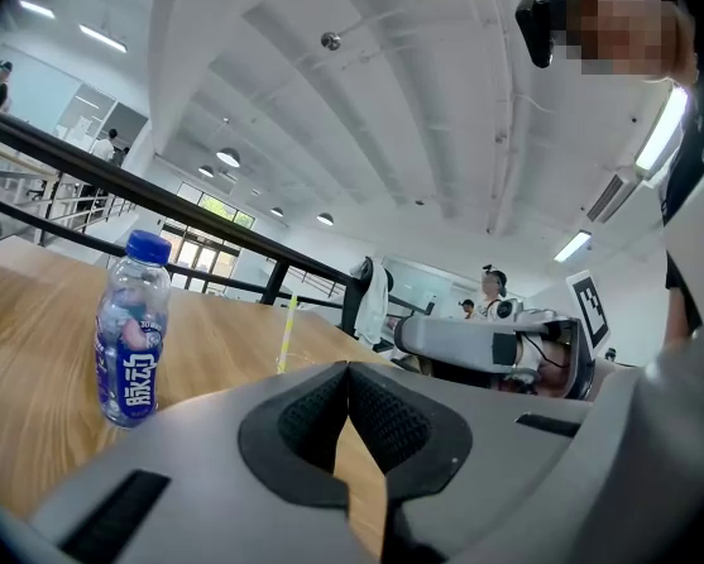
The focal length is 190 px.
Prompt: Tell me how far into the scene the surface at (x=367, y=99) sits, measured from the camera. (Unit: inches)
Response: 94.8 in

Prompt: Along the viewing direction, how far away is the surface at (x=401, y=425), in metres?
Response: 0.068 m

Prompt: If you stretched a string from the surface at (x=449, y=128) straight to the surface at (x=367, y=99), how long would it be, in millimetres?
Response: 1437 mm

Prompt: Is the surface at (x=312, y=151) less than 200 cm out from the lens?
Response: No

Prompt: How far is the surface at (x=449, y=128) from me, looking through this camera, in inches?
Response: 90.1 in

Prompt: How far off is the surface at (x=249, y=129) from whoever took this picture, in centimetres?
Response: 360.4 cm

